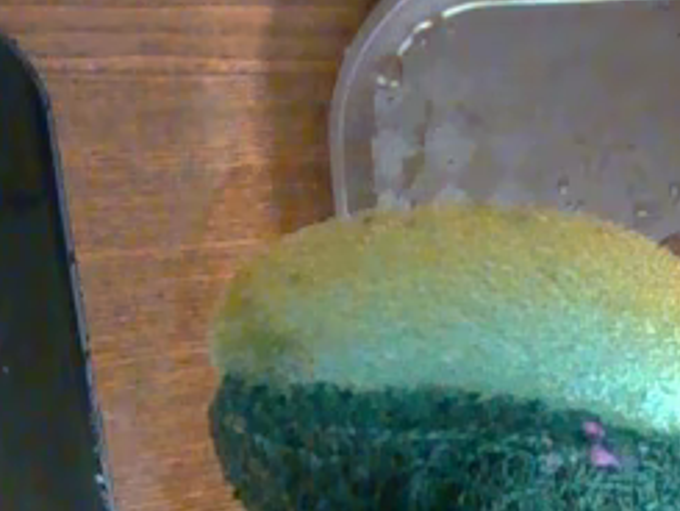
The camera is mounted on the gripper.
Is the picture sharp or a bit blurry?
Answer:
It's a bit blurry, with fine details looking soft and smudged.
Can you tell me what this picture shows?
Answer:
It shows a close-up of a sponge with a yellowish layer and a dark green scrubbing layer on a wooden surface, with a clear plastic container behind it and a dark object with a rounded corner at the left edge.
Looking at this photo, what's the depth of the sponge near (492, 398)? Answer in a sentence.
Answer:
The sponge near (492, 398) is at a depth of 75 millimetres.
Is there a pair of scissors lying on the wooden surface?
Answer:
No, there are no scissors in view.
For this image, determine the depth of pixel (373, 404). Answer in a sentence.
Answer:
The photo places pixel (373, 404) at a depth of 77 millimetres.
